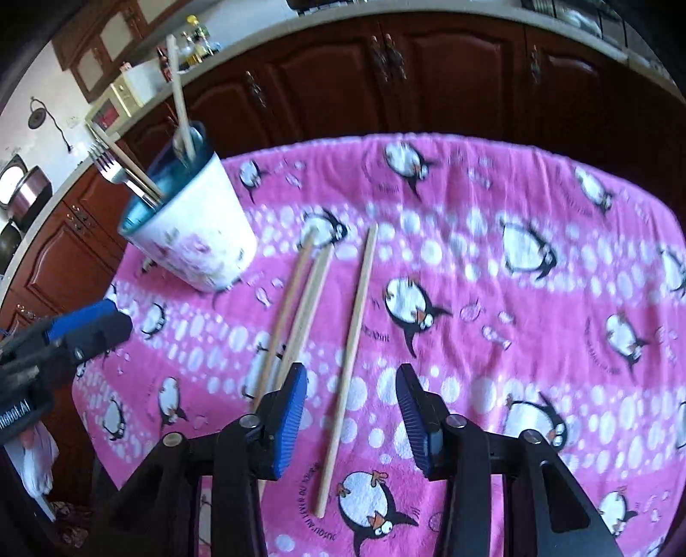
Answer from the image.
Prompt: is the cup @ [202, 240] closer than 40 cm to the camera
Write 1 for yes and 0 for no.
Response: 1

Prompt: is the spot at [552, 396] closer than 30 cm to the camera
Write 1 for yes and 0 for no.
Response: 1

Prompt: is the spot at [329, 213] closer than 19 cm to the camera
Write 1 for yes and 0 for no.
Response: 0

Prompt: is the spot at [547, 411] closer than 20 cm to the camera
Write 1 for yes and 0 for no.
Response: 1

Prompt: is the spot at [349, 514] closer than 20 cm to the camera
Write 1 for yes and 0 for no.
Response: 1

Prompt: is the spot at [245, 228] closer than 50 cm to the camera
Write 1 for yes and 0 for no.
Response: 1

